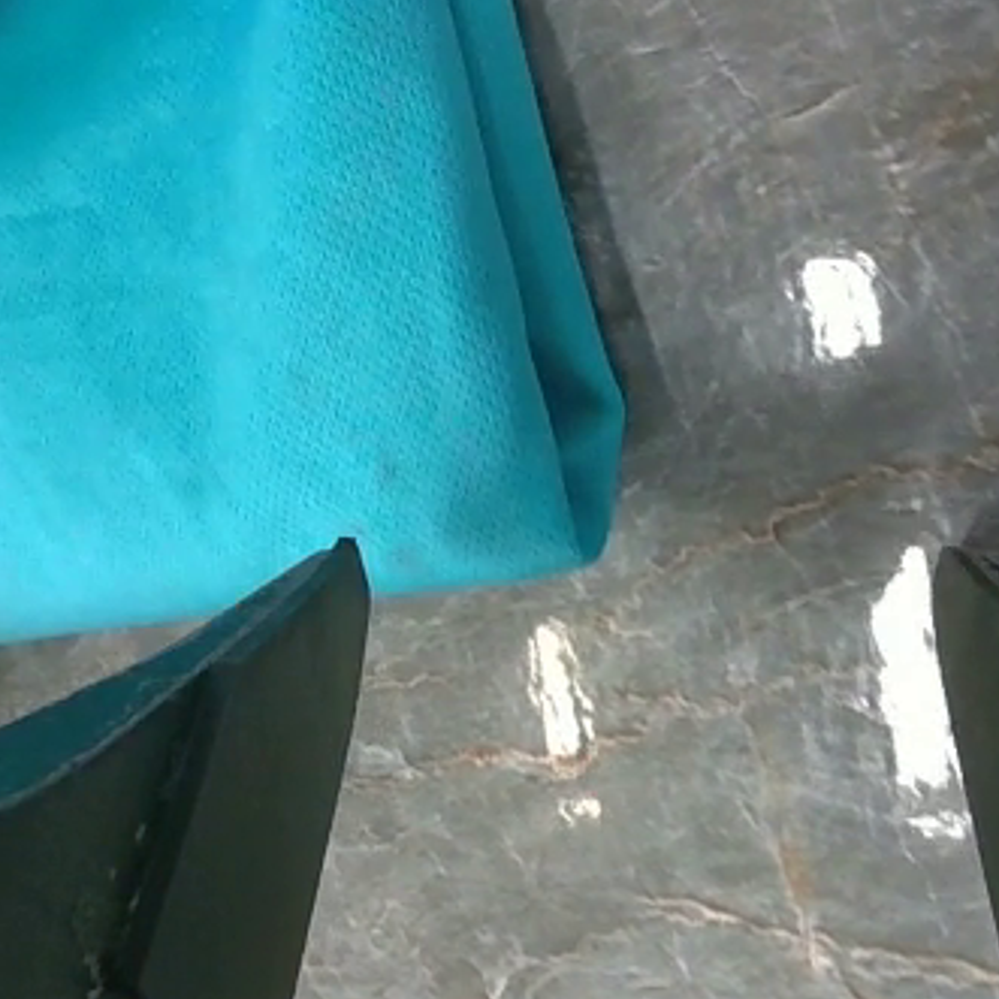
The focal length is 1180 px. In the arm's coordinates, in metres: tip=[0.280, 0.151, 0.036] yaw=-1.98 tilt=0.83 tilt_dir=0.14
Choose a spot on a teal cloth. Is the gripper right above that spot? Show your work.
Teal cloth: at (143, 273)
Spot straight below the gripper: (733, 531)
Offset right in the picture ≈ -0.094 m
Offset up in the picture ≈ 0.036 m
Picture right, in the arm's axes = (cos(yaw), sin(yaw)) = (cos(-1.98), sin(-1.98)) = (-0.398, -0.917)
Picture up, in the arm's axes = (-sin(yaw), cos(yaw)) = (0.917, -0.398)
Move = offset right × picture right + offset up × picture up = -0.094 × (-0.398, -0.917) + 0.036 × (0.917, -0.398) = (0.070, 0.072) m
Target = tip + move = (0.280, 0.151) + (0.070, 0.072) = (0.350, 0.223) m
Length of the move = √(0.070² + 0.072²) = 0.100 m
Lined up (within 0.02 m)? 0.100 ≥ 0.02, so no
